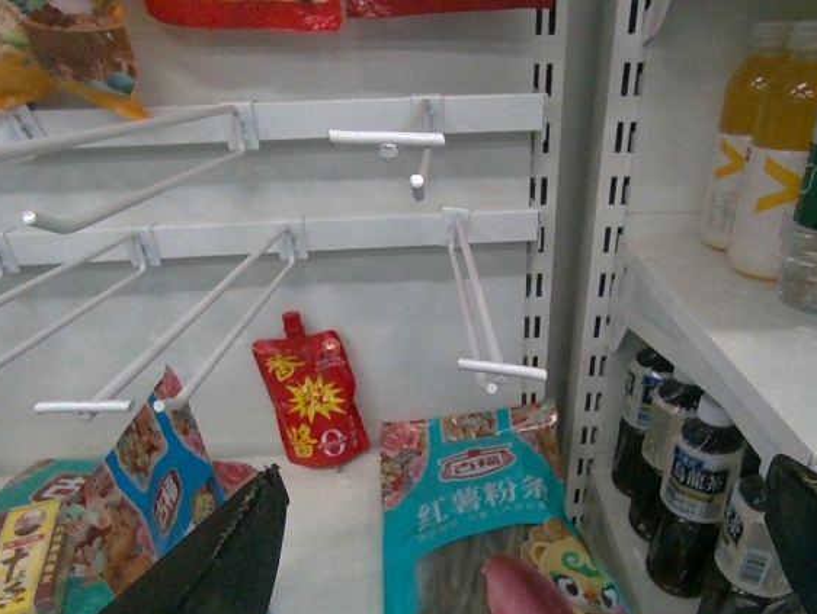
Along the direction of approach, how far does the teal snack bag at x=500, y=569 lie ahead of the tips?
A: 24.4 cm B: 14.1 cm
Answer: A: 24.4 cm
